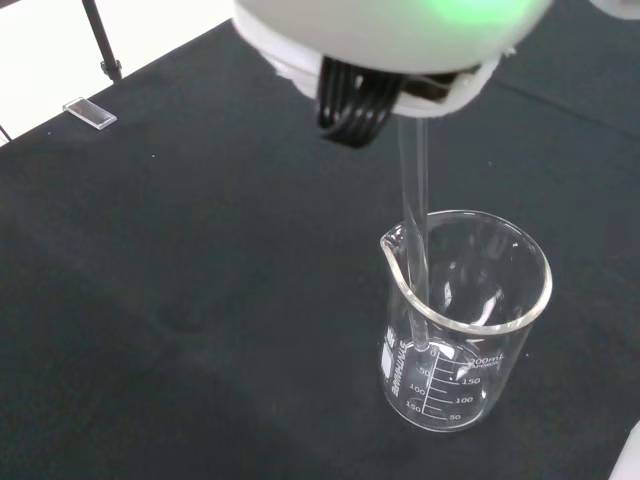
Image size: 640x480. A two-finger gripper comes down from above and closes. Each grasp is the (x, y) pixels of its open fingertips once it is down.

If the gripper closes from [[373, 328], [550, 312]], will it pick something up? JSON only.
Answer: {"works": true}

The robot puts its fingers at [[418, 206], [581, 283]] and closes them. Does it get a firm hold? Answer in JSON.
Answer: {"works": false, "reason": "slips"}

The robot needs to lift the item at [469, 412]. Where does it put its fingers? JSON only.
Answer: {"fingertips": [[358, 276], [551, 332]]}

